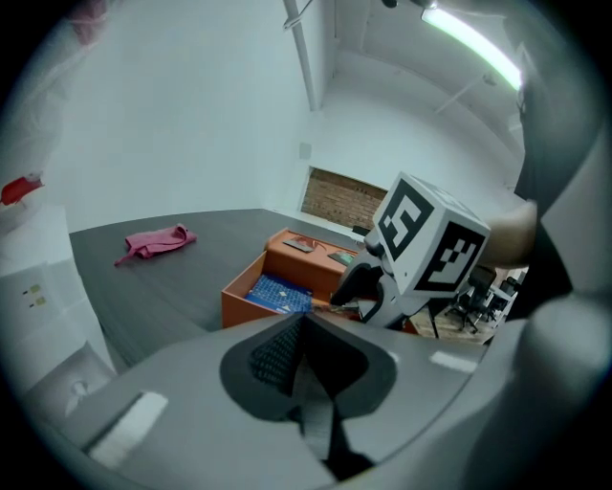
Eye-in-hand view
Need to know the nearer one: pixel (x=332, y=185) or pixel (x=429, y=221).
pixel (x=429, y=221)
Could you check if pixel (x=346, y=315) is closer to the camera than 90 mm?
No.
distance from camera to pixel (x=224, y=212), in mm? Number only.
664
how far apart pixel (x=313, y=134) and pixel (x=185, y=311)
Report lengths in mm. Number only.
2023
